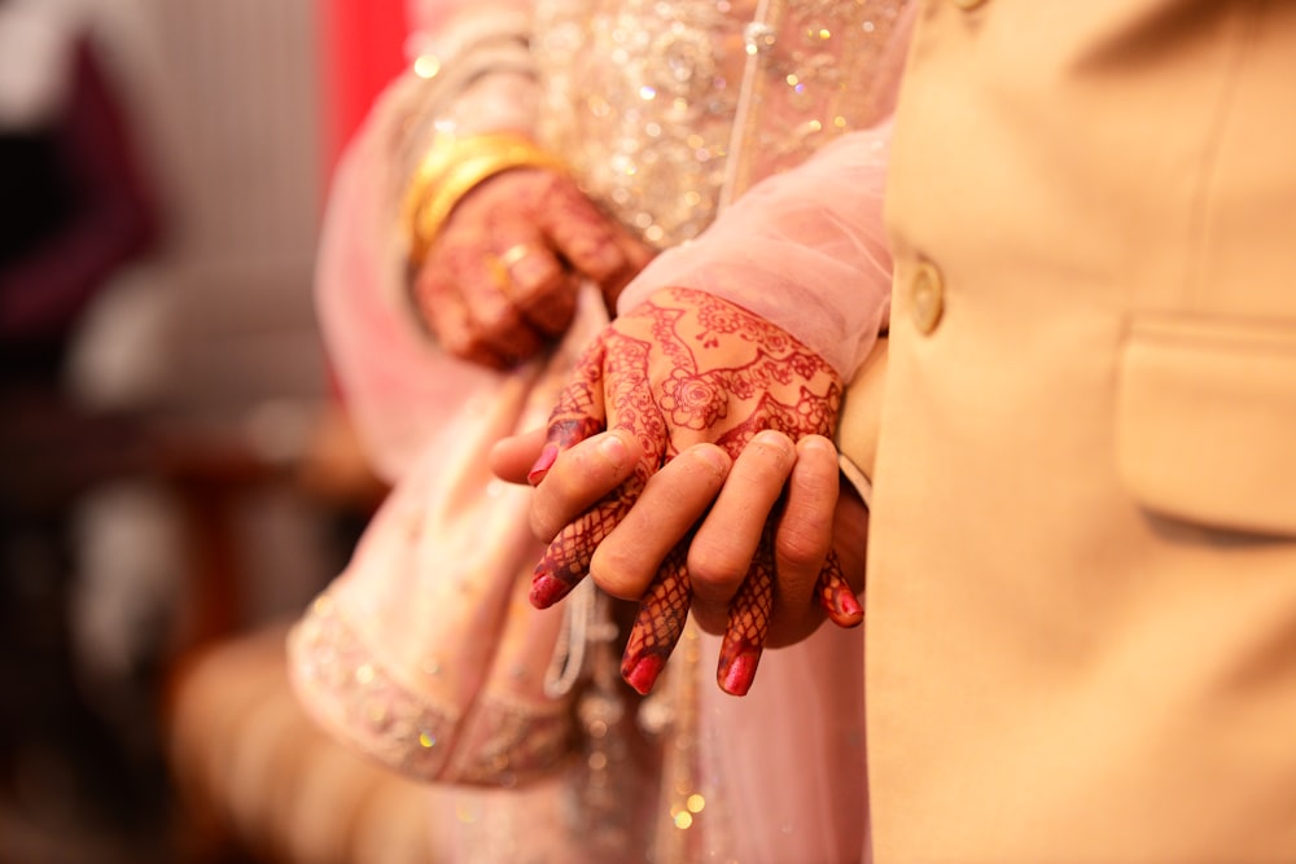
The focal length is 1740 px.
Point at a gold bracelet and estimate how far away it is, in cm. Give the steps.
Location: (460, 178)
Opposite edges: (403, 220), (522, 135)
Apparent span = sqrt((522 - 403)^2 + (220 - 135)^2) = 146 px
Real span ≈ 6.3 cm
Depth = focal length * real span / apparent span = 1740 * 6.3 / 146 = 75.1 cm
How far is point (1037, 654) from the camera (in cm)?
52.4
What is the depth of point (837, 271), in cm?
61.2
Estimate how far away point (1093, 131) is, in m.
0.496
